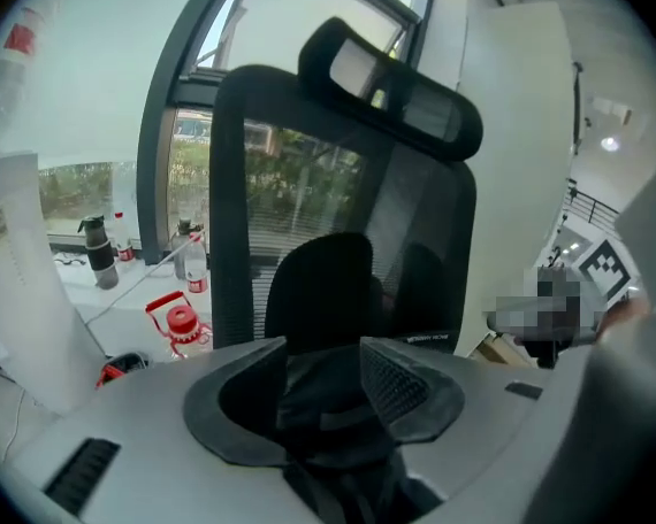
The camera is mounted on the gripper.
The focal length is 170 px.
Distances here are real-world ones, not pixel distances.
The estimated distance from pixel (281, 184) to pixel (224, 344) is 18 cm.
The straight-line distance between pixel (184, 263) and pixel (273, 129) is 48 cm.
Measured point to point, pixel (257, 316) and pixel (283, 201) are 13 cm apart.
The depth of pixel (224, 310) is 15 cm.
